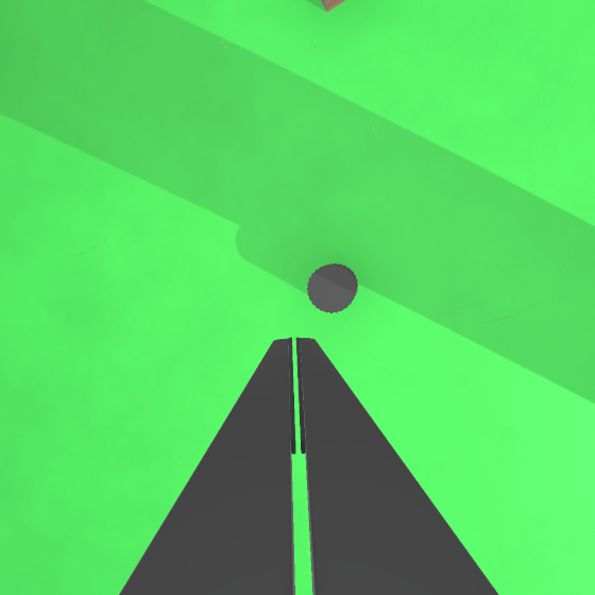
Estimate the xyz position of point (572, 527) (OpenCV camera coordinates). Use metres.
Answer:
(0.163, 0.137, 0.253)

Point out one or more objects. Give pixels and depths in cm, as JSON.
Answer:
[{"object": "cap", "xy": [332, 288], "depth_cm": 23.6}]

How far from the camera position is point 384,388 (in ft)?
0.87

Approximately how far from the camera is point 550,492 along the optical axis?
253mm

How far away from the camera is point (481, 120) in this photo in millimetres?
240

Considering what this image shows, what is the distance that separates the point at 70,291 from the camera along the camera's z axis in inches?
11.76

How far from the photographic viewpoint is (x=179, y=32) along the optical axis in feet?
0.88

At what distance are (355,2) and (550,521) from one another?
32.7cm

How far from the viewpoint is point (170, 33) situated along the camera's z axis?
0.879 ft

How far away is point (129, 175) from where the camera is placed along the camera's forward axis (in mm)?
282

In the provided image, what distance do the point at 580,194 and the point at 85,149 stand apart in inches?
12.08

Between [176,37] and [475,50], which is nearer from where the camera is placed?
[475,50]

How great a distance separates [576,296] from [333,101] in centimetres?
18.0

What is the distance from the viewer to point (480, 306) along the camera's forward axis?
9.84 inches

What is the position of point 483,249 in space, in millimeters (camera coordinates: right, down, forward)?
(108, -28, 247)

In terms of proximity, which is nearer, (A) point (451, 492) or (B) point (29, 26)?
(A) point (451, 492)

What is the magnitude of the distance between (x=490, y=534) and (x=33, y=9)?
17.70 inches

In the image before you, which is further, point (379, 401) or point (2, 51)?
point (2, 51)
